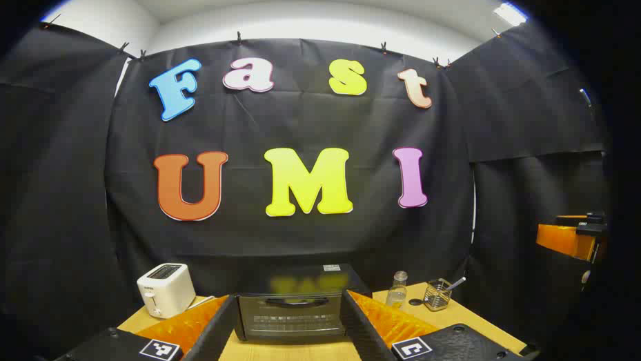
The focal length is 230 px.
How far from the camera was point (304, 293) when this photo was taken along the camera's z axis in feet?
1.355

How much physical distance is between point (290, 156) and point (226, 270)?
547 mm

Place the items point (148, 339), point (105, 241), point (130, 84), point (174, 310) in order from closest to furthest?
point (148, 339) < point (174, 310) < point (105, 241) < point (130, 84)

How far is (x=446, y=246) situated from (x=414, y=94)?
0.809 m

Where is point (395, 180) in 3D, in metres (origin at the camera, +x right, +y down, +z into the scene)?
(0.309, -0.005, 0.877)

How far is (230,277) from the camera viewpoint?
27.52 inches

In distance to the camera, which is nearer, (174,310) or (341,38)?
(174,310)

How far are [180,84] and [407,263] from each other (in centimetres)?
133.0

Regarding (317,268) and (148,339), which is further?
(317,268)

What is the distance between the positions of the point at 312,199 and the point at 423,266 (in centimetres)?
60.9

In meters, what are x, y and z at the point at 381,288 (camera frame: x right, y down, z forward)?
(0.275, 0.504, 0.800)

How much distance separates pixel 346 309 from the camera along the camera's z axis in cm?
12.2

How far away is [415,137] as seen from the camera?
2.989 ft

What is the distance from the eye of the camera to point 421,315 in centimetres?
50.8

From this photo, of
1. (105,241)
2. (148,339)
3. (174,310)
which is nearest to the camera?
(148,339)

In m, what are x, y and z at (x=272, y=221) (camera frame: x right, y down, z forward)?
(-0.173, 0.169, 0.766)

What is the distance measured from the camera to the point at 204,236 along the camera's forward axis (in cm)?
70.6

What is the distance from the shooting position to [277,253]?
749 millimetres

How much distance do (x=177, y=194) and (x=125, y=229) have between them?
31.3 cm

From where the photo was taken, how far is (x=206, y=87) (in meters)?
0.789

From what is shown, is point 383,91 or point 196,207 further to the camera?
point 383,91

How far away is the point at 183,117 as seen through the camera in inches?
29.66

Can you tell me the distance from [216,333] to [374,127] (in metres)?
0.929
